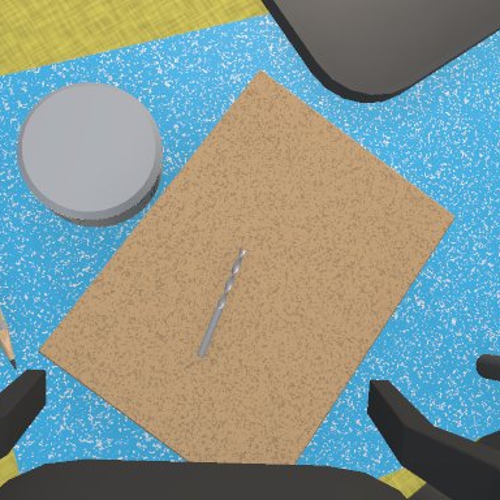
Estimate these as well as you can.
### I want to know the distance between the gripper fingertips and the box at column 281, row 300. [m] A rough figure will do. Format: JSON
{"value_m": 0.11}

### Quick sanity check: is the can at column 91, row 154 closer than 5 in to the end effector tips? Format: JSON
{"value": false}

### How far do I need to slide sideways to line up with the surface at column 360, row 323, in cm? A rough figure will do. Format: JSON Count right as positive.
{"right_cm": 8}

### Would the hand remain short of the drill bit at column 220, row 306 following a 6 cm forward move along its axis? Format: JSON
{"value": true}

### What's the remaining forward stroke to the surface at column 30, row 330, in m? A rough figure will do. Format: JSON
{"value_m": 0.14}

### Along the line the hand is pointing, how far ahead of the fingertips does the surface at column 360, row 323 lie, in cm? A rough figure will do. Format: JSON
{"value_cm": 11}

